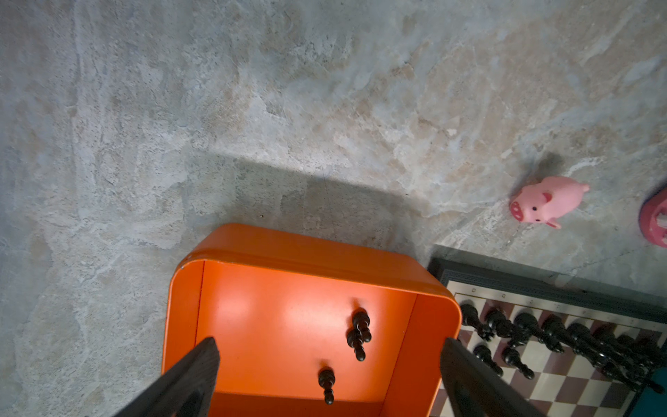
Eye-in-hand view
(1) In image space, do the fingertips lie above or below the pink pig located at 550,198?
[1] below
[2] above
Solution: 1
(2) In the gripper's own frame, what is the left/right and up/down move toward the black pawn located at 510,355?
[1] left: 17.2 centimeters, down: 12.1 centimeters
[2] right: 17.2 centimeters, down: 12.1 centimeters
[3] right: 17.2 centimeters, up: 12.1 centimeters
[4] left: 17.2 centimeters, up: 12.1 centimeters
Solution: 2
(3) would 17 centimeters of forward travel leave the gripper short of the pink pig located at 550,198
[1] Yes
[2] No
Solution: 2
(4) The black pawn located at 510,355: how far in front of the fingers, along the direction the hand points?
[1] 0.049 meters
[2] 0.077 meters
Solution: 2
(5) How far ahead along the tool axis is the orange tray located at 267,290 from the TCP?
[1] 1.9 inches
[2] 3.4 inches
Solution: 2
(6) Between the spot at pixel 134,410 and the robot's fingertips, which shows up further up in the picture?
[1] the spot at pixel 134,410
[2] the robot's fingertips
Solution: 2
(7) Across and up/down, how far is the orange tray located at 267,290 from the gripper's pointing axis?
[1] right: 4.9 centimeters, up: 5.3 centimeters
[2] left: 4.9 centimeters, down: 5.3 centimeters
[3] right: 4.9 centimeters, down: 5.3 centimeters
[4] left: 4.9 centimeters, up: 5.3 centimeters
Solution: 2
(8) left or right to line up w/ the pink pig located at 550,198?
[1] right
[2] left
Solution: 1
